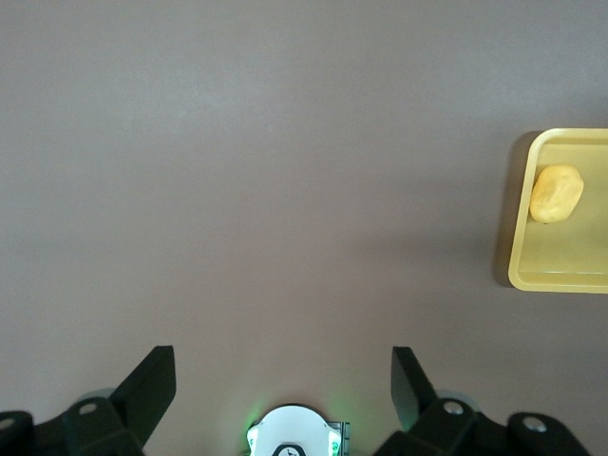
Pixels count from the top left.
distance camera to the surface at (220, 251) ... 623 mm
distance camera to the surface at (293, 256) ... 618 mm
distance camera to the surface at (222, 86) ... 555 mm
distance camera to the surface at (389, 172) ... 573 mm
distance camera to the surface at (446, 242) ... 594 mm
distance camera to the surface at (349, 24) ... 523 mm
